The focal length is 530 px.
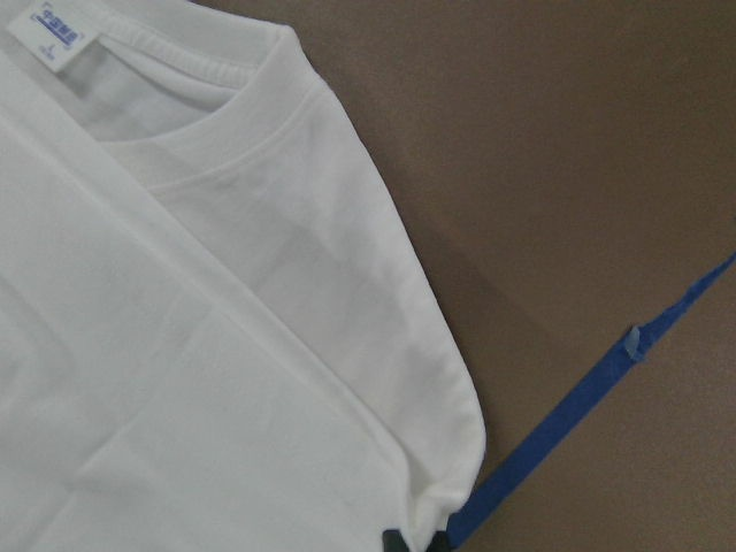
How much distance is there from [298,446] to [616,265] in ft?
0.445

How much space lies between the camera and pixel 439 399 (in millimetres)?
182

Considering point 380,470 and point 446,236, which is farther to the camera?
point 446,236

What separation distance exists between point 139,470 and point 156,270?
0.078 meters

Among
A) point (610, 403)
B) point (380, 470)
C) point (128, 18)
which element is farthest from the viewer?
point (128, 18)

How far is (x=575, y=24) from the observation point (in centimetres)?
20.1

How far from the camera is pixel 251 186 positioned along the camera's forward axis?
0.704ft

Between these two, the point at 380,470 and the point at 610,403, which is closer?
the point at 380,470

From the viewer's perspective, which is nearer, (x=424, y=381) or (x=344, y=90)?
(x=424, y=381)

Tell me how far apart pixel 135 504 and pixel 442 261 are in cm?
15.3

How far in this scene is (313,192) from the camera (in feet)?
0.692

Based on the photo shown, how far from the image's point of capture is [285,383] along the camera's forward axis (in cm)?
19.7

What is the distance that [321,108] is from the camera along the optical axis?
21.2cm

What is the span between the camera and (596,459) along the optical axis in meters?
0.202

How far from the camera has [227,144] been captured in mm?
216

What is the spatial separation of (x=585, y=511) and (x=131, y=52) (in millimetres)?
258

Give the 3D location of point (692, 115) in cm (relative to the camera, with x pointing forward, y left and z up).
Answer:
(19.6, -12.0, 5.9)

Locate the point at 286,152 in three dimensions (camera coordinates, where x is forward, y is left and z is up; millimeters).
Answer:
(213, 33, 49)

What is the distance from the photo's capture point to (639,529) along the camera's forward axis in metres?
0.200

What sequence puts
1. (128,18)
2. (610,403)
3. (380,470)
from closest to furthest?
(380,470)
(610,403)
(128,18)

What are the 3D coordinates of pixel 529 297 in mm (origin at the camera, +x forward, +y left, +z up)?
(204, -61, -9)

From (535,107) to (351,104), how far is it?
71 mm

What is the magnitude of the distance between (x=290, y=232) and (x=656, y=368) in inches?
5.86
